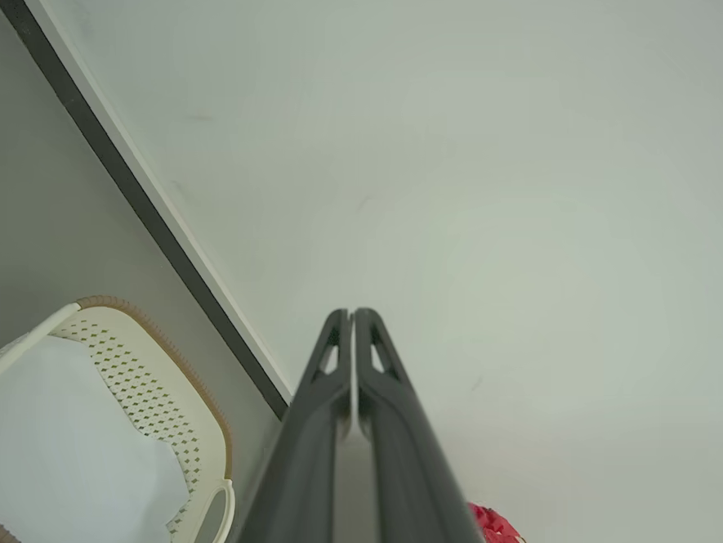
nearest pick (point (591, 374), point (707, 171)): Point (707, 171).
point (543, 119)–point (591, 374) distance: 19 inches.
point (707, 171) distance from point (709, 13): 8 inches.
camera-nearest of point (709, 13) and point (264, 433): Point (709, 13).
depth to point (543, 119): 21 inches.
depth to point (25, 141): 20 inches.
